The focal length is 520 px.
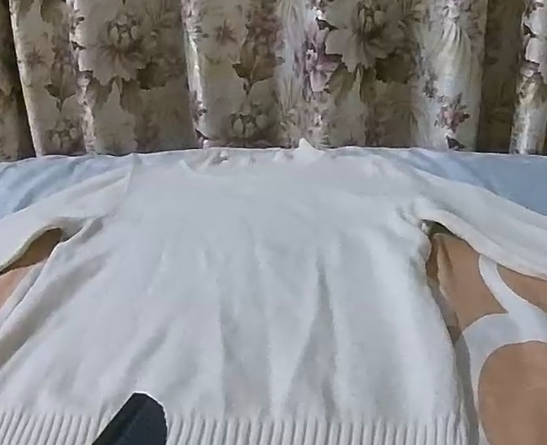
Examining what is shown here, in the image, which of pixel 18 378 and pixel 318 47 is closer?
pixel 18 378

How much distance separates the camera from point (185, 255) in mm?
495

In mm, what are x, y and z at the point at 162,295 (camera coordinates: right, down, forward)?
(-97, 61, 439)

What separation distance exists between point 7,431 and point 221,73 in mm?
725

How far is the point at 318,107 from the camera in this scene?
32.76 inches

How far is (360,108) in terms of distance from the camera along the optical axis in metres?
0.858

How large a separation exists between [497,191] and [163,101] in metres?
0.674

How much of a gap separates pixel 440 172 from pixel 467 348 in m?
0.323

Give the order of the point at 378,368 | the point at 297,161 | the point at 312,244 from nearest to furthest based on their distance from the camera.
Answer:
1. the point at 378,368
2. the point at 312,244
3. the point at 297,161

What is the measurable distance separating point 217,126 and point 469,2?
48.9 centimetres

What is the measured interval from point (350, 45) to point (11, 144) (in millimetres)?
714

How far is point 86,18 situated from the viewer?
82.9 centimetres

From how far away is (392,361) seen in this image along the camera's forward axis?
339 millimetres

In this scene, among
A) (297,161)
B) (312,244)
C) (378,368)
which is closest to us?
(378,368)

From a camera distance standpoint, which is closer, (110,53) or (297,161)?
(297,161)

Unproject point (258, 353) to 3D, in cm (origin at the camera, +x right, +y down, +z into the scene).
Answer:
(-1.2, 9.2, 36.3)

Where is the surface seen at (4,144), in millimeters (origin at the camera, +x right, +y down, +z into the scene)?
(-572, -166, 985)

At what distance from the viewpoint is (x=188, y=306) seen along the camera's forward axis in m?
0.421

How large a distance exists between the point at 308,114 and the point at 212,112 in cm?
18.3

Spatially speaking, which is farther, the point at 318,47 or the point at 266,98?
the point at 266,98

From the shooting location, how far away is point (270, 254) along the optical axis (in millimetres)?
480

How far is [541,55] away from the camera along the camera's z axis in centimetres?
70.8

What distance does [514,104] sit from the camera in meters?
0.804
